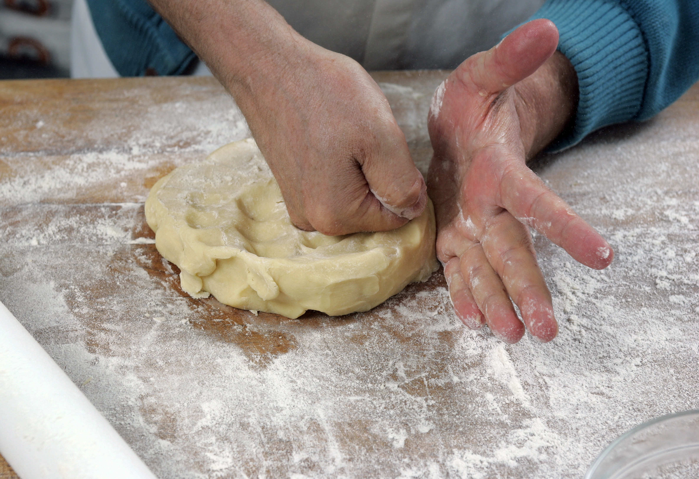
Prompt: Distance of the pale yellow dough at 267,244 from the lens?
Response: about 44.1 centimeters

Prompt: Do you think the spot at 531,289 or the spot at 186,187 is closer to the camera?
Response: the spot at 531,289

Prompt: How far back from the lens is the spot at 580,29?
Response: about 54.3 centimeters

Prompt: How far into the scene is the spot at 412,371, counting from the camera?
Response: about 39.9 centimeters

